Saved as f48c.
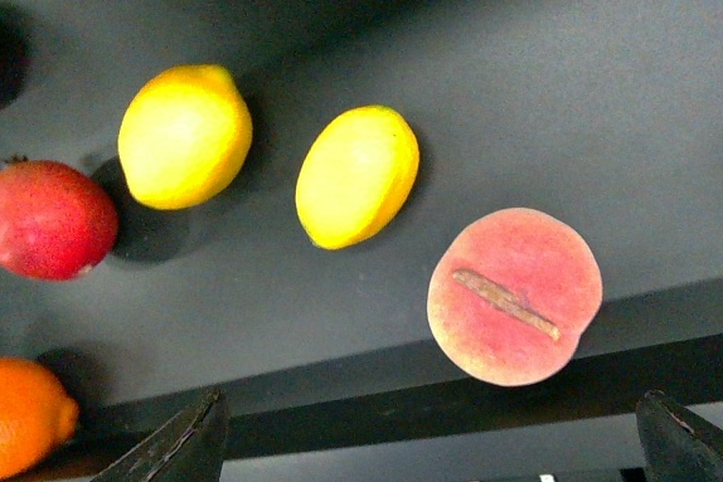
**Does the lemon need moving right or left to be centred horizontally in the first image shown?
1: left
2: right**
2

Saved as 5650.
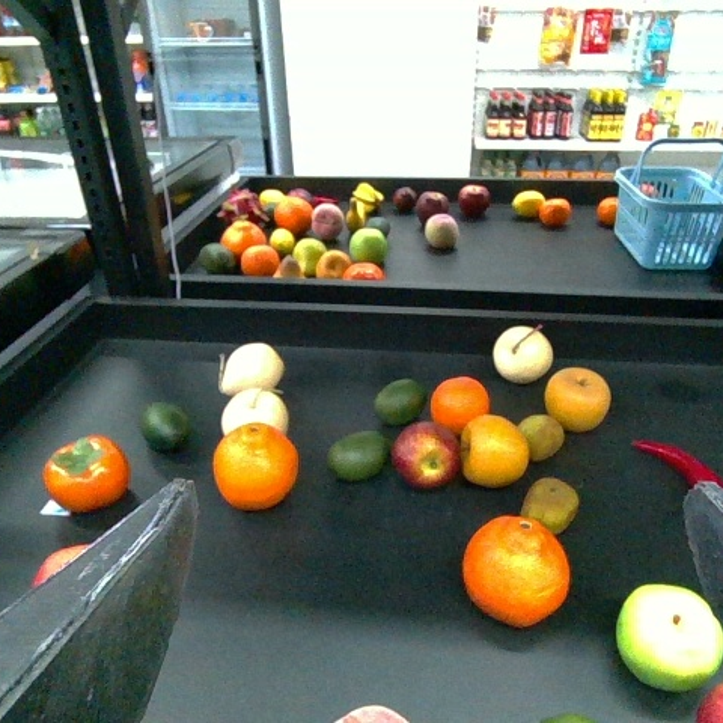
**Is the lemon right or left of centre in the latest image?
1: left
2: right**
2

